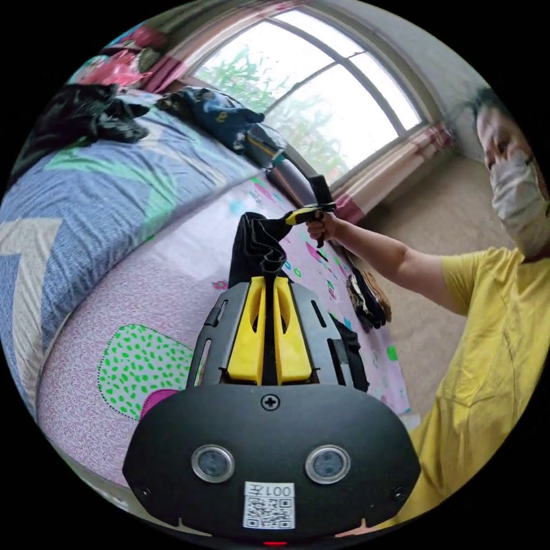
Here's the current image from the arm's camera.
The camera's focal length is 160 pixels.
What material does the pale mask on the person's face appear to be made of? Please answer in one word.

Fabric

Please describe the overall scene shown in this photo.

The photo is a circular fisheye view of a bedroom, with a black and yellow gripper in the foreground. A person in a yellow top stands at the right beside a bed with patterned bedding, holding a tool near a piece of dark fabric. Various garments lie on the bed, and a large bright window with curtains is in the background.

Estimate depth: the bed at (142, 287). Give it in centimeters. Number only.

20.7

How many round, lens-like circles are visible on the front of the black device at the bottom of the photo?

Two circles

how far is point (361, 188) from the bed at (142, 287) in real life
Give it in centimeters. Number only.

198.9

